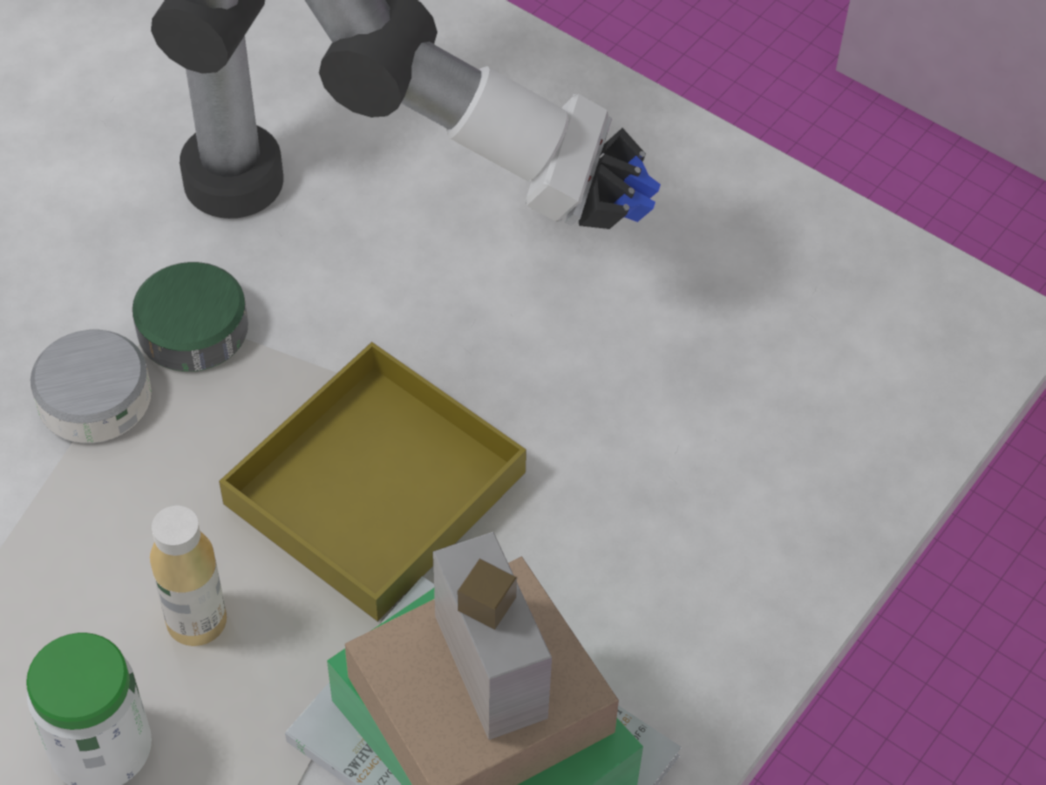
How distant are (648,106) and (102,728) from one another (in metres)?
0.729

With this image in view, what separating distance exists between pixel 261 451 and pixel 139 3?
1.665 feet

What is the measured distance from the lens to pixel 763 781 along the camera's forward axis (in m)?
2.351

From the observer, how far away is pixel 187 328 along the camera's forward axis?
152.1cm

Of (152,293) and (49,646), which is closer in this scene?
(49,646)

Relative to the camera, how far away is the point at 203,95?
153.9 cm

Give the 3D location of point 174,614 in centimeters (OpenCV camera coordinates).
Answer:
(-23.5, 15.0, 137.3)

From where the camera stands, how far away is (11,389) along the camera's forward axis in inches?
60.28

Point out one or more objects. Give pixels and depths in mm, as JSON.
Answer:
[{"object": "bottle", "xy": [186, 577], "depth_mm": 1334}, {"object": "jar", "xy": [88, 710], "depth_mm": 1261}]

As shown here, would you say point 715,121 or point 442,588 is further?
point 715,121

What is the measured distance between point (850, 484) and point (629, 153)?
29.2 cm

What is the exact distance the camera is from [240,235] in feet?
5.323

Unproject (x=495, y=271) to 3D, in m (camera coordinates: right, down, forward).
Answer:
(-0.022, -0.095, 1.606)

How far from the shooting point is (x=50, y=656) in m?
1.282

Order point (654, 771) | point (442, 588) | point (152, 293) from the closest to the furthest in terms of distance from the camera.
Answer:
point (442, 588), point (654, 771), point (152, 293)

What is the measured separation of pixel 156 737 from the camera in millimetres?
1366

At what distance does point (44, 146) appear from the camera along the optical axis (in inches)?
65.87

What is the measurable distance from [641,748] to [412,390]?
0.361 metres
